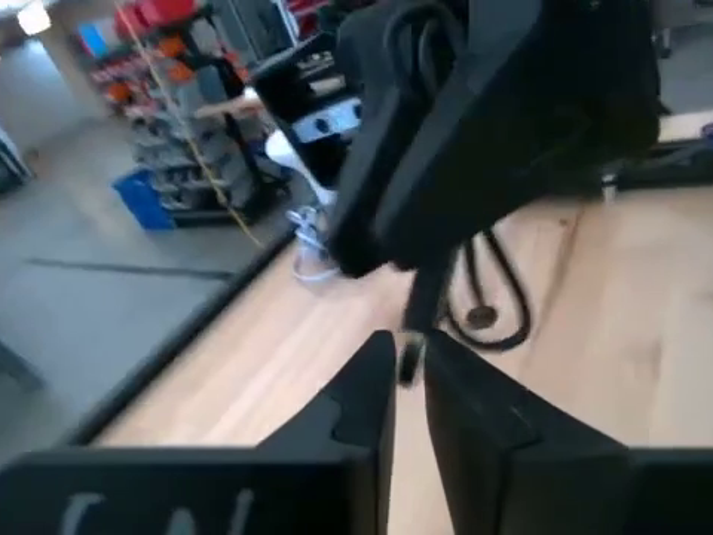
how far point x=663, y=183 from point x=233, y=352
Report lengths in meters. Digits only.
0.495
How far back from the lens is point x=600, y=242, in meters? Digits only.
0.466
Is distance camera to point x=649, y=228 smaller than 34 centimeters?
no
